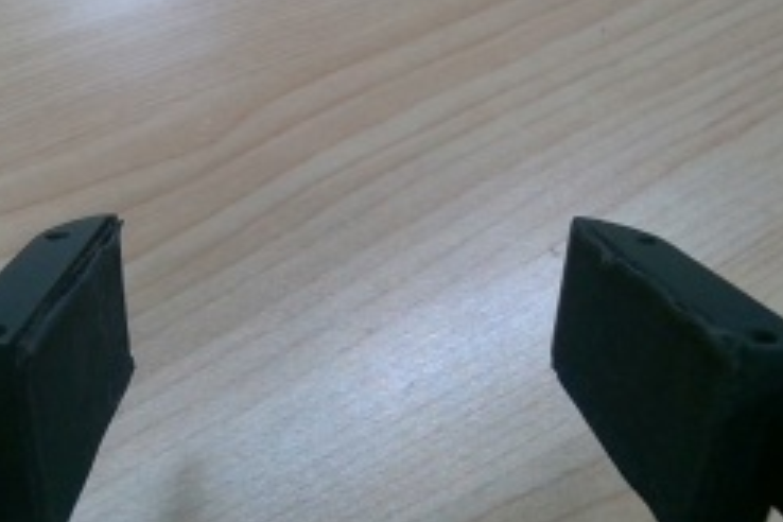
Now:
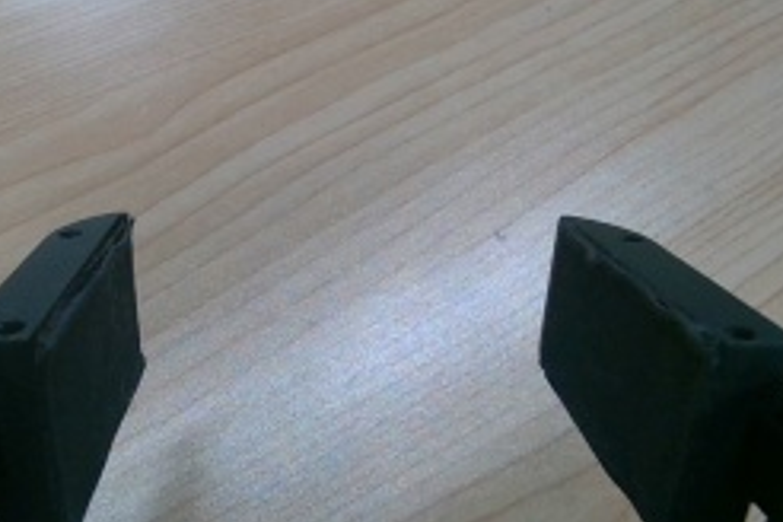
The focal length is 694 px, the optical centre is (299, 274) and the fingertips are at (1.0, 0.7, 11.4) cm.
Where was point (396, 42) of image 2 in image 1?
[452, 60]
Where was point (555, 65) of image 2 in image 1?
[609, 85]
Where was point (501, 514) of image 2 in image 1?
out of view
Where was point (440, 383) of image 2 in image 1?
[496, 393]
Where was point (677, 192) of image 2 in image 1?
[731, 213]
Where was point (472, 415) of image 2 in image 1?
[528, 425]
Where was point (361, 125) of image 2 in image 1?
[418, 140]
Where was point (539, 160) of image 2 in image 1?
[593, 178]
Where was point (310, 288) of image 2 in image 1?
[368, 296]
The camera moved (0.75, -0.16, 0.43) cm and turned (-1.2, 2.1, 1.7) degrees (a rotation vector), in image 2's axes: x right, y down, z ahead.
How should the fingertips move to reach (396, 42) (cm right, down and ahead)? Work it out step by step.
Same point in image 1: (452, 60)
Lens distortion: small
Without the rotation = (452, 60) rotated by (1.2, -2.1, -1.7) degrees = (420, 42)
Disparity in x = 420 - 396 = 24 px
Pixels from centre = 420 - 299 = 121 px
Depth = (focal length * move right - pixels from centre * move ahead) / disparity = (694 * 0.75 - 121 * 0.43) / 24 = (520.5 - 52.03) / 24 = 468.47 / 24 = 19.5 cm
Right of the camera = (x - centre x) * depth / focal length = (396 - 299) * 19.5 / 694 = 2.7 cm
Down from the camera = (y - centre y) * depth / focal length = (42 - 274) * 19.5 / 694 = -6.5 cm
From the fingertips = (right, down, depth) - fingertips = (2.7, -6.5, 19.5) - (1.0, 0.7, 11.4) = (1.7, -7.2, 8.1) cm
Between the fingers? no
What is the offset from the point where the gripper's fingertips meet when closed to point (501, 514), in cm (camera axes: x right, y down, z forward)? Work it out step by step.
Same point in image 1: out of view, so can't triangulate
Depth by eye ~ 12.7 cm
Right of the camera = (x - centre x) * depth / focal length = (501 - 299) * 12.7 / 694 = 3.7 cm
Down from the camera = (y - centre y) * depth / focal length = (514 - 274) * 12.7 / 694 = 4.4 cm
From the fingertips = (right, down, depth) - fingertips = (3.7, 4.4, 12.7) - (1.0, 0.7, 11.4) = (2.7, 3.7, 1.3) cm
Between the fingers? no
